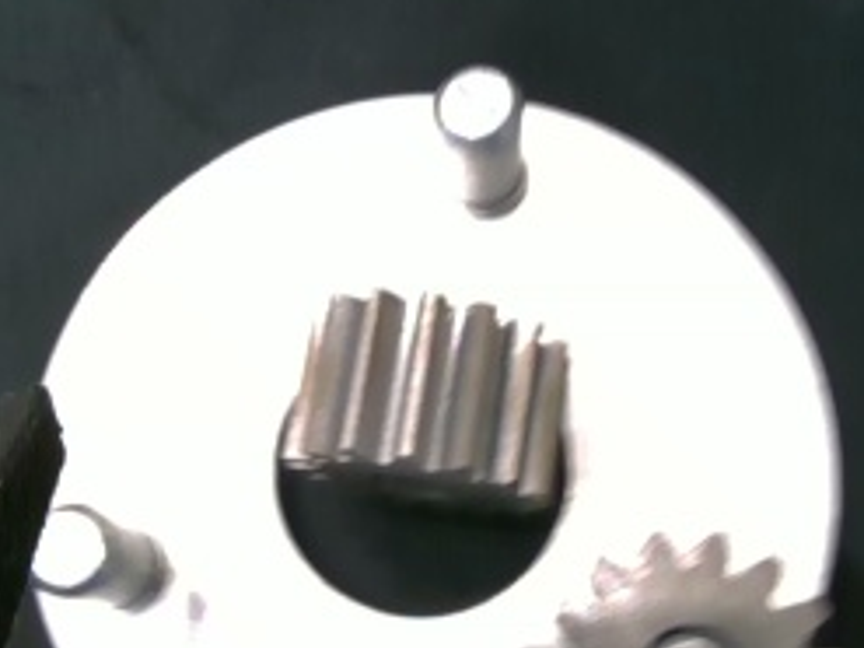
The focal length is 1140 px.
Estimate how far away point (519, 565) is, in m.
0.19
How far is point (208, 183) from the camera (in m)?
0.20
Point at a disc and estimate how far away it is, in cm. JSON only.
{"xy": [690, 292], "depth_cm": 19.3}
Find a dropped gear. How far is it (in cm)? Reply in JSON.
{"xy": [432, 408], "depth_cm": 16.5}
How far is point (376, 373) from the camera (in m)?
0.17
